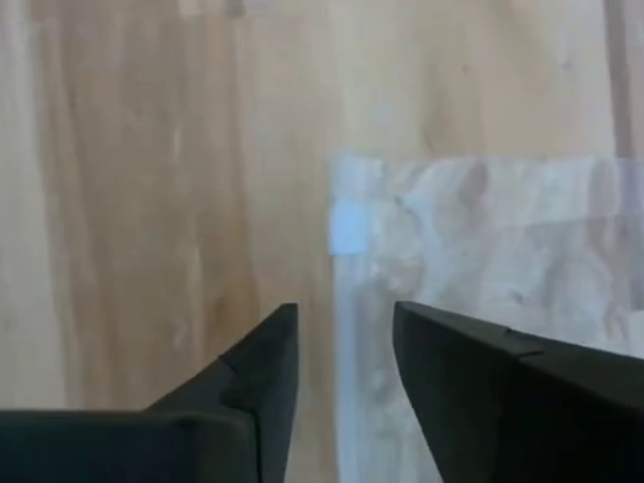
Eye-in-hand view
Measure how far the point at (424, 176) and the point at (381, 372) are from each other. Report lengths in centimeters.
6.0
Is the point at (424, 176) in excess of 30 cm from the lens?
no
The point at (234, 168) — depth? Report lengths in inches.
4.8
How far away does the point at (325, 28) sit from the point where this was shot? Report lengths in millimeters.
127
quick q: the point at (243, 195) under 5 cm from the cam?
no
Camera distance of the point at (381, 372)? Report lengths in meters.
0.128
